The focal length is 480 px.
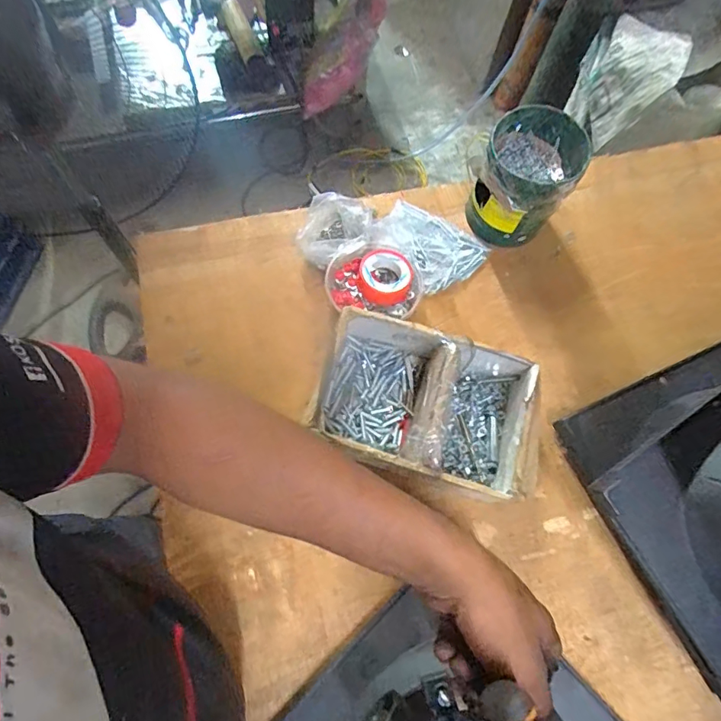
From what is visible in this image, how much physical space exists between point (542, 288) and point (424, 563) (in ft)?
1.408

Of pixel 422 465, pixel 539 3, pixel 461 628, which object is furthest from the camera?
pixel 539 3

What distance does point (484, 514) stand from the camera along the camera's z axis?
528 mm

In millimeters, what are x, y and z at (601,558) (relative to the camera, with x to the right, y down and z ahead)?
(254, 208, 518)

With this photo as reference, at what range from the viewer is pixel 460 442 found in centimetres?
53.8

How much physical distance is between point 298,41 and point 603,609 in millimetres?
1689

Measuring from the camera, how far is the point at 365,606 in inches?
19.27

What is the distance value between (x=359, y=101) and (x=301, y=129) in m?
0.229

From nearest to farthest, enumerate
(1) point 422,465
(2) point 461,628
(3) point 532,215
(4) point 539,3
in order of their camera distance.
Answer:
(2) point 461,628
(1) point 422,465
(3) point 532,215
(4) point 539,3

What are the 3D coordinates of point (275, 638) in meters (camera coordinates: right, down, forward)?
(-0.085, 0.275, 0.473)

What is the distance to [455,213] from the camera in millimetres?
647

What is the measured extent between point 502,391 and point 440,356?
0.113 meters

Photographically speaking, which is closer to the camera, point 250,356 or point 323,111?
point 250,356

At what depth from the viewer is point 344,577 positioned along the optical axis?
0.499m

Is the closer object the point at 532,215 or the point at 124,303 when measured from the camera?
the point at 532,215

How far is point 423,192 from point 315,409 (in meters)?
0.364

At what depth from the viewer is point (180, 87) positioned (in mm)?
1356

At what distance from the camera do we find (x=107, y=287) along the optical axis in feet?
4.688

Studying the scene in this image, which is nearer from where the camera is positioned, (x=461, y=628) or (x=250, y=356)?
(x=461, y=628)

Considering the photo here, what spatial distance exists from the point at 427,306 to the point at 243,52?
1365 millimetres

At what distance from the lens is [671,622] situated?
19.72 inches

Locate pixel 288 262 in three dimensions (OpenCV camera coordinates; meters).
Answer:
(-0.093, -0.126, 0.606)

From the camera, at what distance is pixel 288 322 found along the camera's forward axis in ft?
1.939
